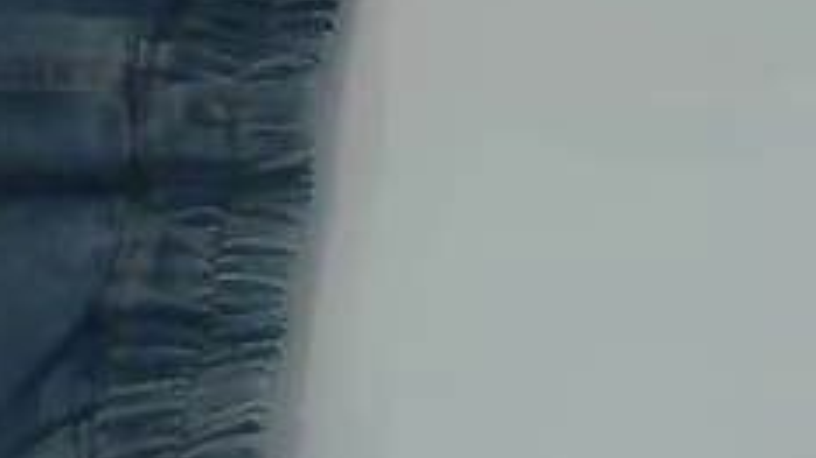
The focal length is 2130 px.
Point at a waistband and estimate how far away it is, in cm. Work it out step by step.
Position in the image: (215, 183)
Endpoints: (136, 190), (302, 217)
Apparent span = √((302 − 136)² + (217 − 190)²) = 168 px
Actual span ≈ 3.9 cm
Depth = focal length × actual span ÷ apparent span = 2130 × 3.9 ÷ 168 = 49.4 cm
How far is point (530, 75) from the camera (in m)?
0.52
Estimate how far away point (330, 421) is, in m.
0.46
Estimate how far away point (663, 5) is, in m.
0.53
